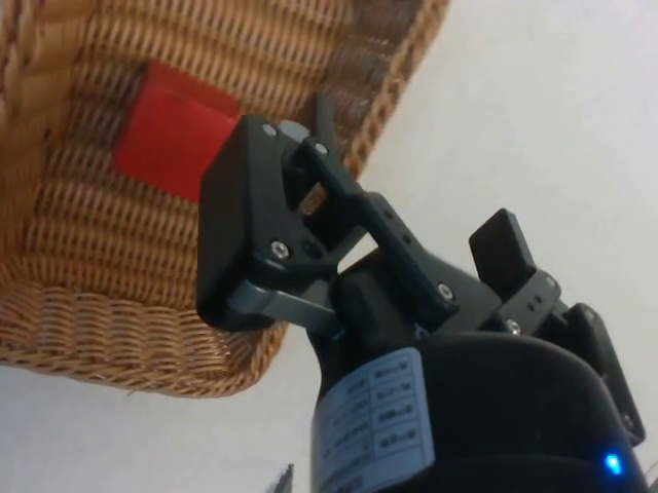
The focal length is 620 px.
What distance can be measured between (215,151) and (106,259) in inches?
4.82

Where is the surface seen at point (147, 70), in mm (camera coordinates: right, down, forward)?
(-95, -97, 327)

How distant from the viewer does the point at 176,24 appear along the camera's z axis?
0.335 meters

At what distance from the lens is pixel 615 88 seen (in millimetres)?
436

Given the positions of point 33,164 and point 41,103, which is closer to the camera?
point 41,103

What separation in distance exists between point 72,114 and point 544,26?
0.291 meters

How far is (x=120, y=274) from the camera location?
1.319ft

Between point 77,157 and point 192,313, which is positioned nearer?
point 77,157

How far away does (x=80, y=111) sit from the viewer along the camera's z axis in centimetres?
34.7

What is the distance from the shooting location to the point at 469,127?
16.70 inches

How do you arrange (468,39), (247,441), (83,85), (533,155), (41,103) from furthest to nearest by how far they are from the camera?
(247,441) > (533,155) > (468,39) > (83,85) > (41,103)

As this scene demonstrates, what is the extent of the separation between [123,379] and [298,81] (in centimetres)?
20.8

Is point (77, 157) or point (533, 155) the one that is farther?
point (533, 155)

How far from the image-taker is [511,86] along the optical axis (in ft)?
1.367

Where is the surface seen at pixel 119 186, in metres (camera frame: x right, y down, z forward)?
(-0.125, -0.042, 0.373)

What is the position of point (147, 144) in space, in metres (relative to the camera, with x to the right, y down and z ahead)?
(-0.091, -0.056, 0.312)

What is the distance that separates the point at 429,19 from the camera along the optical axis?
314mm

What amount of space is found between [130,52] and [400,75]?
144 mm

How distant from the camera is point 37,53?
0.964 feet

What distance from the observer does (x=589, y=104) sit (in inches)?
17.22

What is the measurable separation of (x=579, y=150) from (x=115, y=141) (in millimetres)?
317

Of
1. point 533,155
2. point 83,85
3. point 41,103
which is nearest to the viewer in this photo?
point 41,103

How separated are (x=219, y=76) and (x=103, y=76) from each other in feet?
0.202
